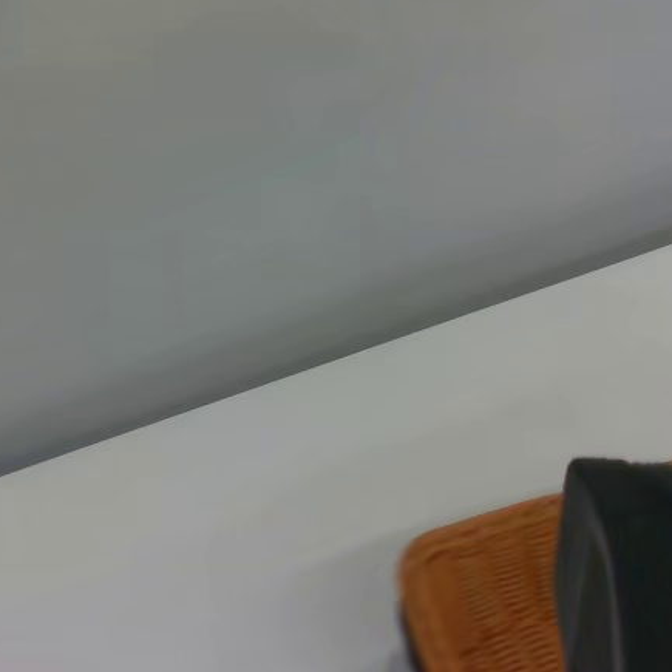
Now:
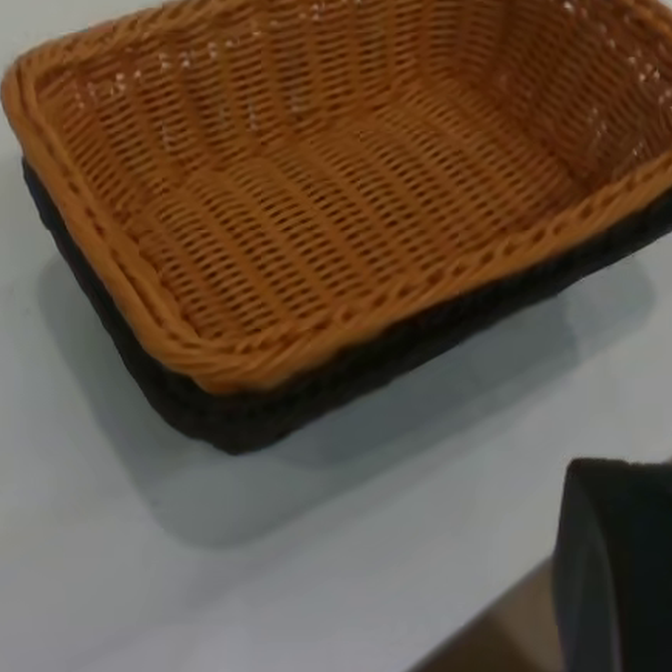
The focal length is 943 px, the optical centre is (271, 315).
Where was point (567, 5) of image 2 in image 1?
out of view
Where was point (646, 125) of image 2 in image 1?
out of view
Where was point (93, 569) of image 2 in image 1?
out of view
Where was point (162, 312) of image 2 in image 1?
out of view
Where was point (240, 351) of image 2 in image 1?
out of view
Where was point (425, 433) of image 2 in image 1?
out of view
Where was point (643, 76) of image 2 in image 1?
out of view
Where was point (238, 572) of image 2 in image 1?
out of view
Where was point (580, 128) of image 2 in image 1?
out of view
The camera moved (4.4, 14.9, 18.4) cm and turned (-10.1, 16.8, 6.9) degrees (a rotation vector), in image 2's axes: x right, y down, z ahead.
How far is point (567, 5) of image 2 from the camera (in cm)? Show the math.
In image 1: out of view, so can't triangulate
Depth by eye ≈ 50.3 cm
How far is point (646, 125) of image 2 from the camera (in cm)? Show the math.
In image 1: out of view, so can't triangulate
Depth by eye ≈ 48.0 cm
